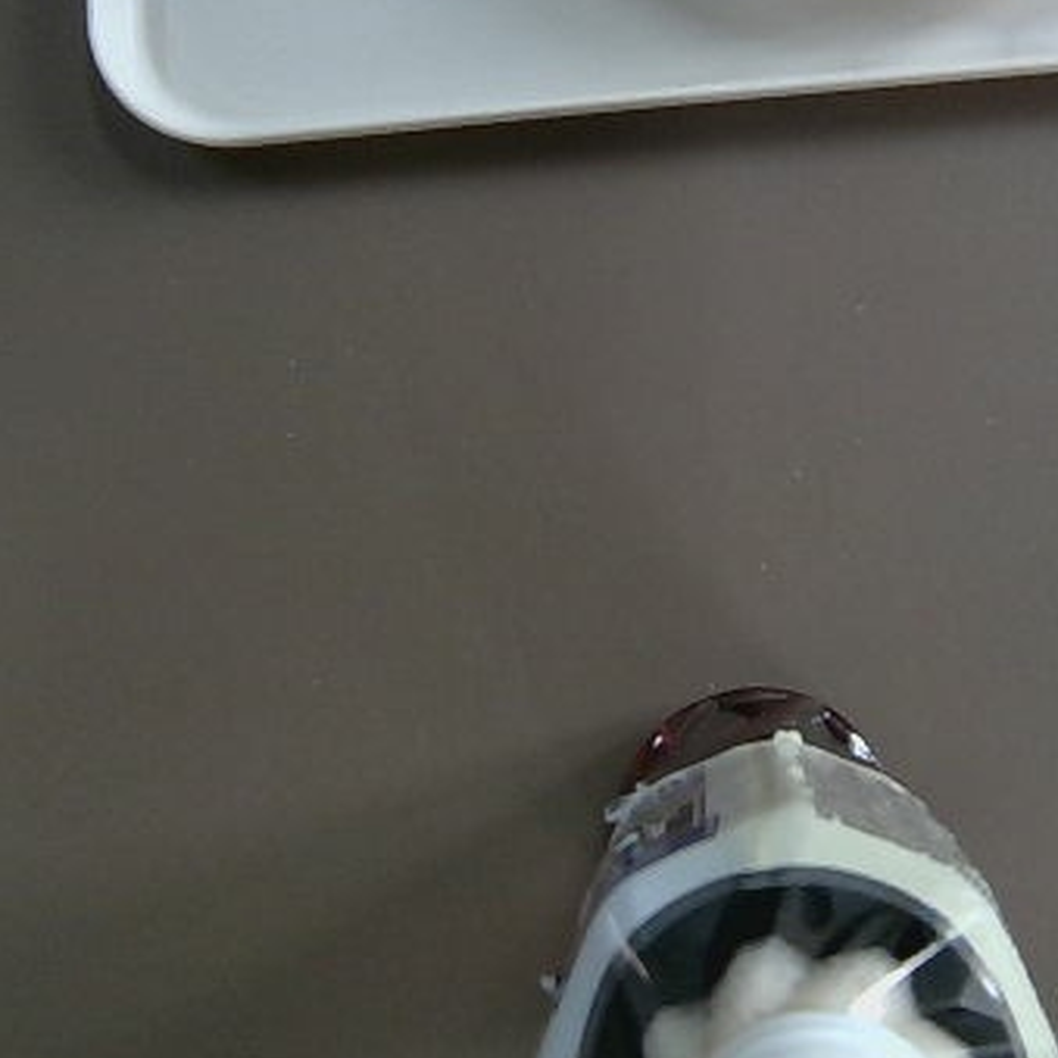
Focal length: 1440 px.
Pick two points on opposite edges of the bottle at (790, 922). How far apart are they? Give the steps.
Real size ≈ 5.1 cm
Endpoints: (582, 922), (1000, 922)
Size in the image = 1000 − 582 = 418 px
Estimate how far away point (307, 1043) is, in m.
0.342
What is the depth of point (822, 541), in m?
0.350
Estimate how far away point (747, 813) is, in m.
0.185
